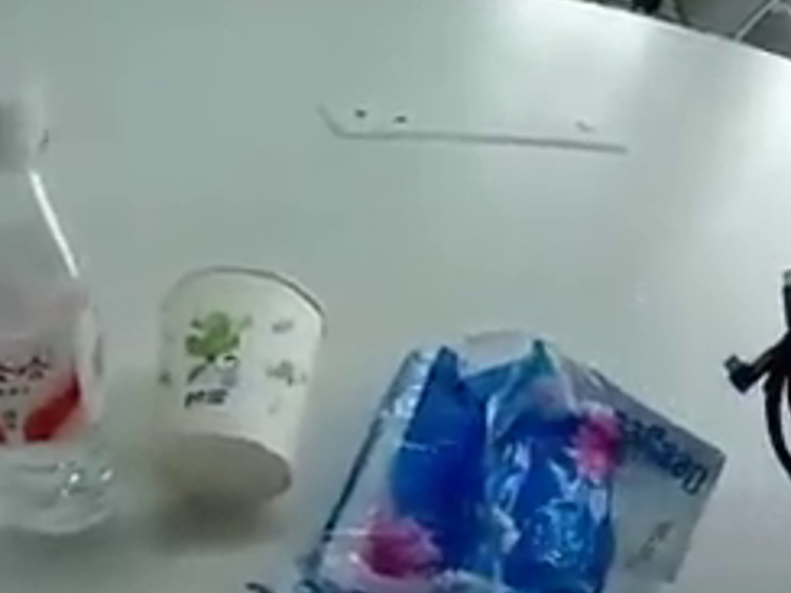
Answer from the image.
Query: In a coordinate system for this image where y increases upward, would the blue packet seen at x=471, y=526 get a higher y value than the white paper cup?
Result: No.
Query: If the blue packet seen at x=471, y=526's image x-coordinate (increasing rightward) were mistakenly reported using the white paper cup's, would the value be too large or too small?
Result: Too small.
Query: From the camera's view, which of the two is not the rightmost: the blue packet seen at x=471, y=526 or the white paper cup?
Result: The white paper cup.
